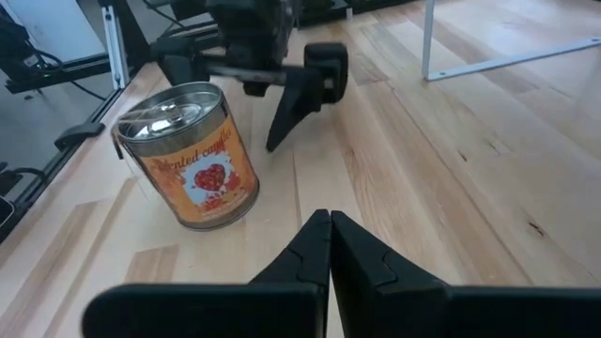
Could you work out the distance between the spot at pixel (521, 219) and the spot at pixel (246, 42), in centimetres? Round it.
Around 24 cm, point to point.
How far is the spot at pixel (255, 247) located from the spot at pixel (347, 258), in centimetres? Round it.
Just about 15 cm.
In the actual world, the spot at pixel (68, 300) is how far from the spot at pixel (471, 17), in centimetres? Round it.
approx 59 cm
